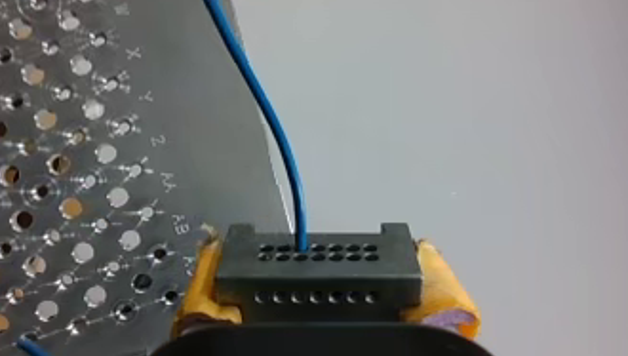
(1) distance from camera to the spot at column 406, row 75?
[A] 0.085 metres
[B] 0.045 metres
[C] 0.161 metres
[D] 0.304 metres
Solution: D
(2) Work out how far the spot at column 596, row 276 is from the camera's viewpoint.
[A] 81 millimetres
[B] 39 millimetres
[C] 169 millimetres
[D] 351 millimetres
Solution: D
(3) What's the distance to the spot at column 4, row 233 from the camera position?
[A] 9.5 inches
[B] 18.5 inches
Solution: A
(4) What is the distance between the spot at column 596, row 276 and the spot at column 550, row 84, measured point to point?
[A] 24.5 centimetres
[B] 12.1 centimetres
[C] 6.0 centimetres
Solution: B
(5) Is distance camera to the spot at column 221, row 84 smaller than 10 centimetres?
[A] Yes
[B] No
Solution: B
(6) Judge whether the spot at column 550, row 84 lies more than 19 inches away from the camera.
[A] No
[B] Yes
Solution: A
